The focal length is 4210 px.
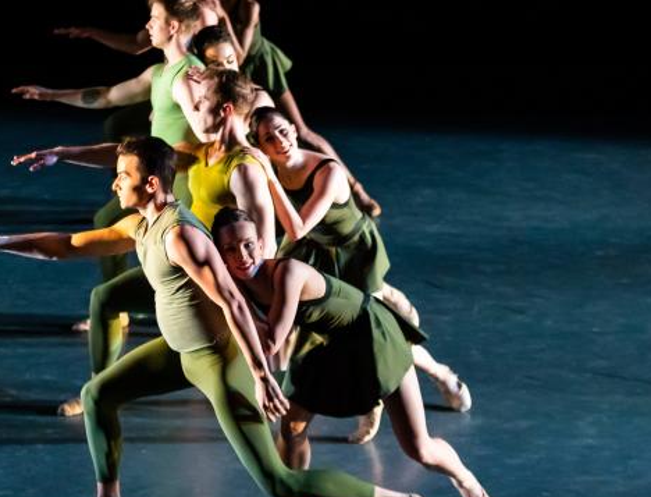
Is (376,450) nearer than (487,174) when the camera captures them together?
Yes

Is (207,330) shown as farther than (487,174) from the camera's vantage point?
No

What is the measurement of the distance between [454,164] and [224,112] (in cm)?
1148

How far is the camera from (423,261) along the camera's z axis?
19711 millimetres

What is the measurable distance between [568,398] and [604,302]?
2806 mm

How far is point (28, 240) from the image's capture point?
12.9 metres

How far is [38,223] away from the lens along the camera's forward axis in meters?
21.2

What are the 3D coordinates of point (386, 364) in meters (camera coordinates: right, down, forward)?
(0.17, 0.33, 12.09)

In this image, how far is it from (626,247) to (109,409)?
8.32 m

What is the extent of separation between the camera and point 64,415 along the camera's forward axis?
1499cm

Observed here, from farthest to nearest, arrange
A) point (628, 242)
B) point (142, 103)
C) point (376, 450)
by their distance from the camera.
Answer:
1. point (628, 242)
2. point (142, 103)
3. point (376, 450)

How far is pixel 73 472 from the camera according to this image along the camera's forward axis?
45.0 feet

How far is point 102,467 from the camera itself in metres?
12.5

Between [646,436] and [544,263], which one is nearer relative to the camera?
[646,436]

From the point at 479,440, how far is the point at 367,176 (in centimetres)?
964

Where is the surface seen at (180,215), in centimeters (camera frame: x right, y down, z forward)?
(-41, -9, 1182)

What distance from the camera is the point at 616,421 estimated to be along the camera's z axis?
14.9 m

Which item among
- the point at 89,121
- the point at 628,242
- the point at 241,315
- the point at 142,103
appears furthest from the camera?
the point at 89,121

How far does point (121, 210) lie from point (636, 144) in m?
10.7

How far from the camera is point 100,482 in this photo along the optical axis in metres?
12.6

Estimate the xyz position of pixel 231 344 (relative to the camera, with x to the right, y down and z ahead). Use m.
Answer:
(-0.27, 0.27, 11.93)

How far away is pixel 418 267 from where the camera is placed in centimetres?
1943

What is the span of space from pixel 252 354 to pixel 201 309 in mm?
545
